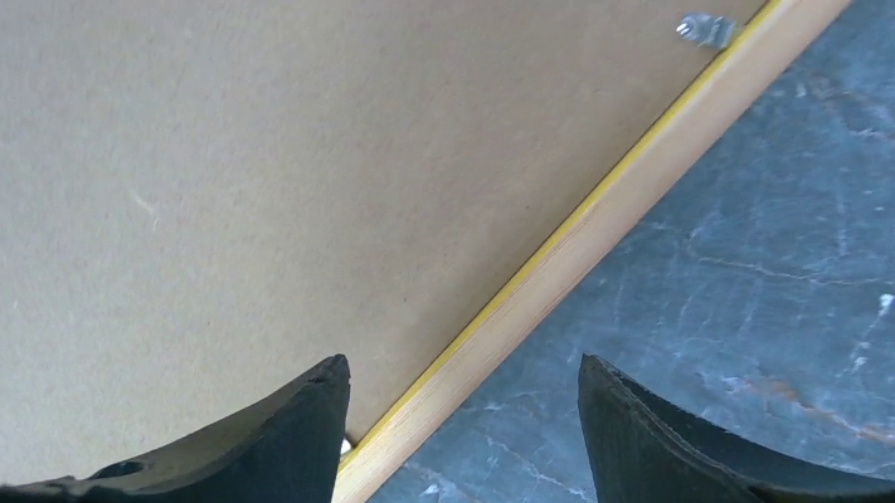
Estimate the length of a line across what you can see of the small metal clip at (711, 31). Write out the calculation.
Actual span ~ 1.8 cm
Edge pixels: (678, 24), (734, 36)
Span in pixels = sqrt((734 - 678)**2 + (36 - 24)**2) = 57 px
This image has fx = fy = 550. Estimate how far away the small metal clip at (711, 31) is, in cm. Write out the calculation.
Depth = focal length * actual span / span in pixels = 550 * 1.8 / 57 = 17.4 cm
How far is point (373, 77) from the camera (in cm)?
16.3
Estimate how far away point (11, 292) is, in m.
0.183
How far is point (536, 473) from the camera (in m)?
0.220
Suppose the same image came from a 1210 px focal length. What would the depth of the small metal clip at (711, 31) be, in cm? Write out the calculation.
Depth = focal length * actual span / span in pixels = 1210 * 1.8 / 57 = 38.2 cm
